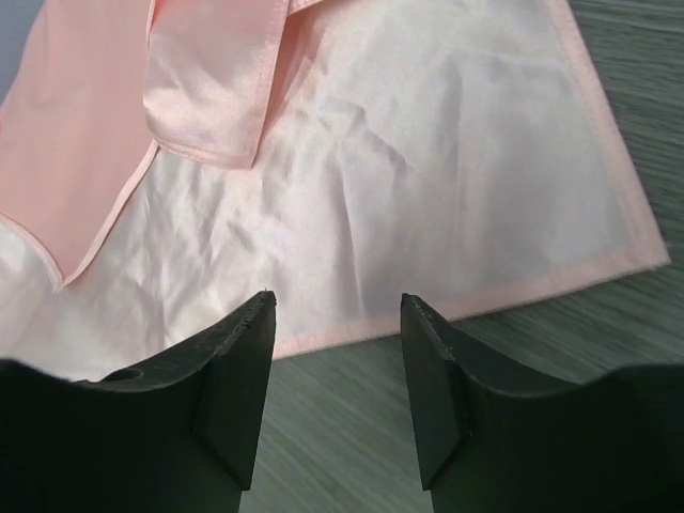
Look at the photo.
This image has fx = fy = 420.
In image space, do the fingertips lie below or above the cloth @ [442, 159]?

below

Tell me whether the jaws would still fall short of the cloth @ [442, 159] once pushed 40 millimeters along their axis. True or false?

true

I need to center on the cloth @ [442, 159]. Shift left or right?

right

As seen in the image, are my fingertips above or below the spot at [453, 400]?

above

